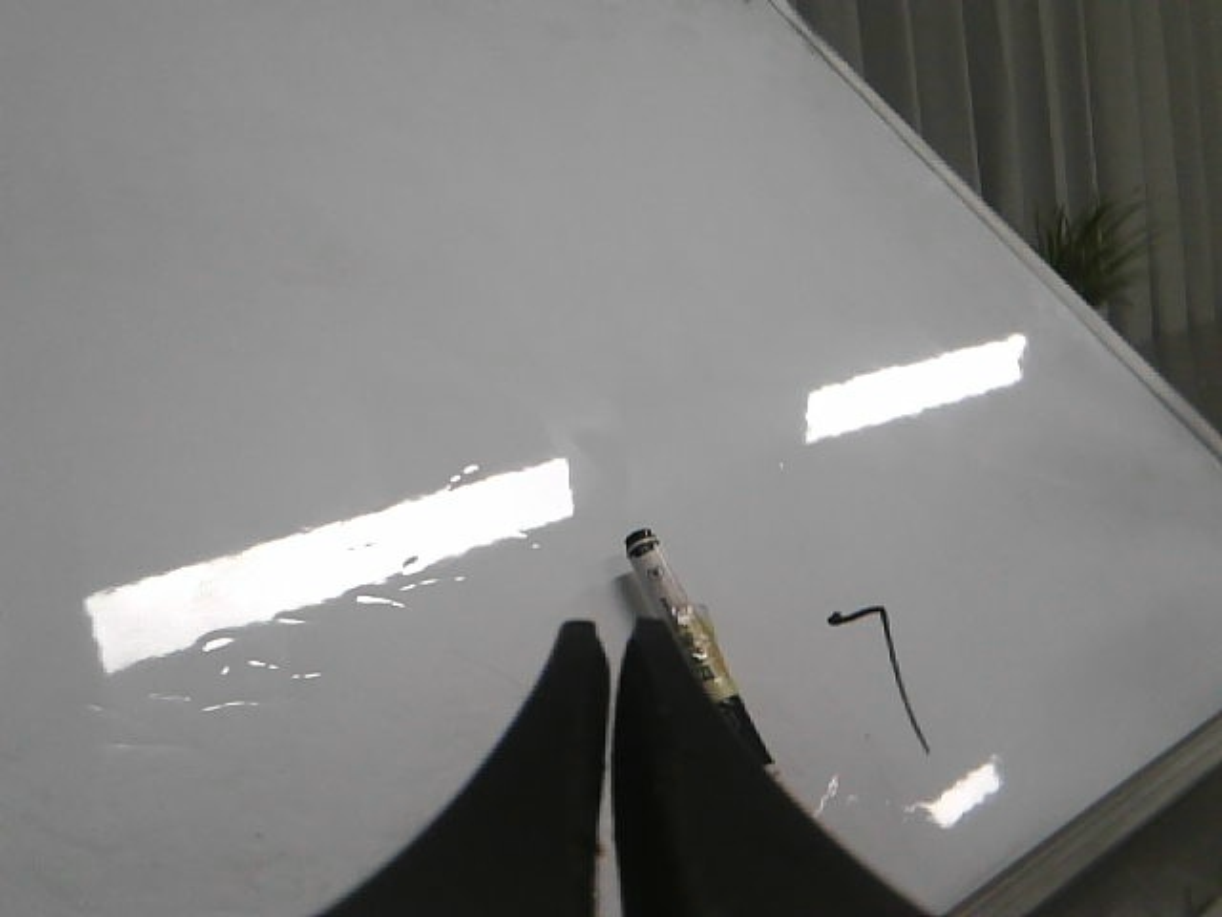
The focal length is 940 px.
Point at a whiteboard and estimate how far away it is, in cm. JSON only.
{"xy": [405, 304], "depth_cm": 45.7}
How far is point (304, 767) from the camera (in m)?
0.316
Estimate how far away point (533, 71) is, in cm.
62.2
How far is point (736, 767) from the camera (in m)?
0.081
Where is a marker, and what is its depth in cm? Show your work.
Position in the image: (669, 602)
Opposite edges: (627, 537), (757, 730)
Size in the image = sqrt((757 - 627)^2 + (730 - 537)^2) = 233 px
True size: about 9.3 cm
Distance from the camera = focal length * true size / size in the image = 940 * 9.3 / 233 = 37.5 cm
